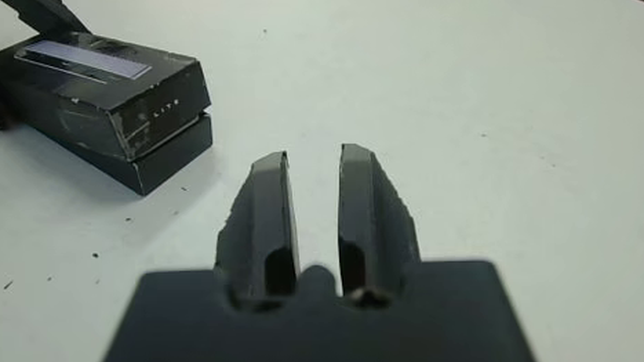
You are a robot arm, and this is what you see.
Prompt: What is the real-world size of the small black-walled box at its longest? In cm, please. Reply in plain English.
Response: Approximately 11.4 cm.

Prompt: Please report the distance between the lens and the small black-walled box. In cm, please. Reply in plain English.
Response: Estimated at 17.3 cm.

Prompt: Jaw opening for the small black-walled box? In cm, please. Reply in plain English.
Response: Around 6.2 cm, I'd say.

